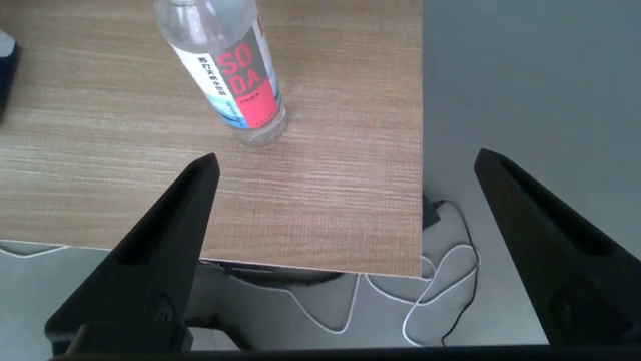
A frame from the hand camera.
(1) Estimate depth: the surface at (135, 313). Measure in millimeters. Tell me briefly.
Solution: 65mm from the camera.
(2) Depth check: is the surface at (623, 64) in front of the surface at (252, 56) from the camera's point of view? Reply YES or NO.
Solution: NO
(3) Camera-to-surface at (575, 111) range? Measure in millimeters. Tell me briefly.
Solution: Maybe 1153mm.
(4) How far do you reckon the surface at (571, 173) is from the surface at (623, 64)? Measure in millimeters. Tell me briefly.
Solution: About 508mm apart.
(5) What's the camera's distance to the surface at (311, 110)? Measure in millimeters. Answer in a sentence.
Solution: The camera is 337mm from the surface at (311, 110).
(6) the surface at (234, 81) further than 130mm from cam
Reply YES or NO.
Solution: YES
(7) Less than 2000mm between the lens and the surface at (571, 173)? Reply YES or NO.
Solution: YES
